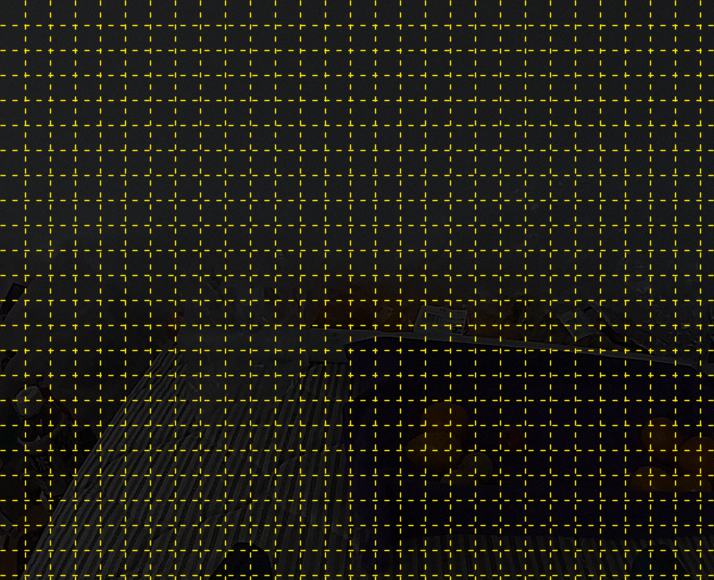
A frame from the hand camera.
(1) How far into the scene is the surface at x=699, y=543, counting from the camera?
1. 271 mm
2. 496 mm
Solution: 1. 271 mm
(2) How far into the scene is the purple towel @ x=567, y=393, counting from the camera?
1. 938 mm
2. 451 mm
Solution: 2. 451 mm
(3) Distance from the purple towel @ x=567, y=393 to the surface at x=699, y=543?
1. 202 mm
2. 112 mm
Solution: 1. 202 mm
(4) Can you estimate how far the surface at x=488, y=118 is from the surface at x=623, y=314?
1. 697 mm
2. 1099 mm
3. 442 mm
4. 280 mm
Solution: 4. 280 mm
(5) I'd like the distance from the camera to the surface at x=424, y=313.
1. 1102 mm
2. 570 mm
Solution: 2. 570 mm
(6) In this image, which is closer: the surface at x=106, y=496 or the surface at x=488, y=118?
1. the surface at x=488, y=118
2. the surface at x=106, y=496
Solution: 2. the surface at x=106, y=496
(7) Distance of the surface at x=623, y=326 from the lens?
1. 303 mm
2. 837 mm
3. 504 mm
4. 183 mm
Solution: 3. 504 mm
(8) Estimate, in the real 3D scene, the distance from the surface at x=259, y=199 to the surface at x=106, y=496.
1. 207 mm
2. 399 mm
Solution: 2. 399 mm
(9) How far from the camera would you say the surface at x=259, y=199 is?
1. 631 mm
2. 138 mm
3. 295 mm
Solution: 1. 631 mm
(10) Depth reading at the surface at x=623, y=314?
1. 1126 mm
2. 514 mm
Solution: 2. 514 mm
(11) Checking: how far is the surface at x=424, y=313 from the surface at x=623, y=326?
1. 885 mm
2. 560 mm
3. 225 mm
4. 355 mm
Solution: 3. 225 mm
